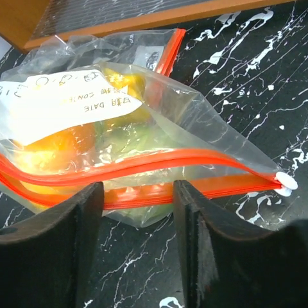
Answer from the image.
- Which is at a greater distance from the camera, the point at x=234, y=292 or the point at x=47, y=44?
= point at x=47, y=44
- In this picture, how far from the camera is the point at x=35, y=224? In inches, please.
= 3.1
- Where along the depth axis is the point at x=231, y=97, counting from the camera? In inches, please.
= 11.3
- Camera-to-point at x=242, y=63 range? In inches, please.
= 11.6
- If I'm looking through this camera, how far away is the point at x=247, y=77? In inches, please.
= 11.3
